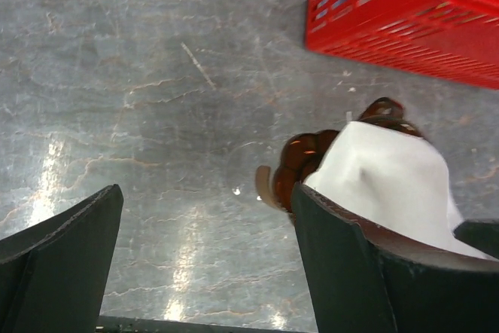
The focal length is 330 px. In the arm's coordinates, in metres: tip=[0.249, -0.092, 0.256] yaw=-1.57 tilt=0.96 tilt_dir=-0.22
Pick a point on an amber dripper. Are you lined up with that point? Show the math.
Amber dripper: pixel (305, 148)
Spot straight below the gripper: (145, 177)
Gap right in the image ≈ 0.119 m
Gap up in the image ≈ 0.028 m
Image right, in the arm's axes = (cos(yaw), sin(yaw)) = (cos(-1.57), sin(-1.57)) = (0.001, -1.000)
Image up, in the arm's axes = (-sin(yaw), cos(yaw)) = (1.000, 0.001)
Move = gap right × image right + gap up × image up = 0.119 × (0.001, -1.000) + 0.028 × (1.000, 0.001) = (0.028, -0.119) m
Goal = tip + move = (0.249, -0.092) + (0.028, -0.119) = (0.277, -0.211) m
Distance to move = √(0.028² + (-0.119)²) = 0.122 m
Lined up (within 0.02 m)? 0.122 ≥ 0.02, so no
